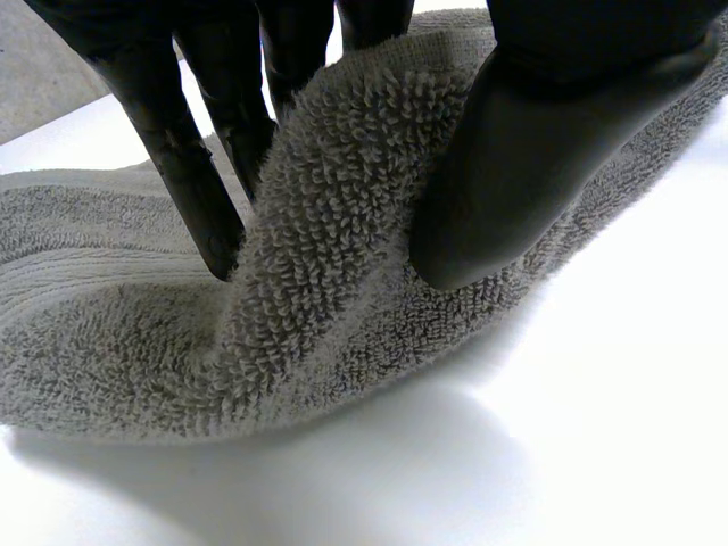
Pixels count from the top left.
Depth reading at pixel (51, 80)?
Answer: The camera sees pixel (51, 80) at a depth of 22.5 inches.
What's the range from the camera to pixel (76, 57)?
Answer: From the viewpoint of this photo, pixel (76, 57) is 23.1 inches away.
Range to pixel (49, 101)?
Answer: The z-distance from the camera to pixel (49, 101) is 22.7 inches.
